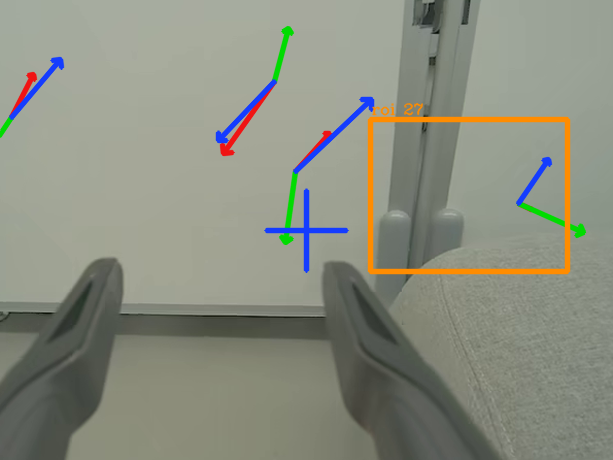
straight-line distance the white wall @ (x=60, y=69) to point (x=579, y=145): 647 millimeters
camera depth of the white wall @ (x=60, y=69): 600 millimeters
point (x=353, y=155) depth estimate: 673 millimeters
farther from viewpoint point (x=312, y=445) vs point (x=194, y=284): point (x=194, y=284)
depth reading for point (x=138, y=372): 749 millimeters
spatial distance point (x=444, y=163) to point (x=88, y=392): 643 millimeters
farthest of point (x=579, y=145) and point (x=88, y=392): point (x=579, y=145)
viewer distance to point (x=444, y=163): 681 millimeters
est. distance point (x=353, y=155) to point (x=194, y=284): 302 millimeters
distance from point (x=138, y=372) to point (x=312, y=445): 286 millimeters
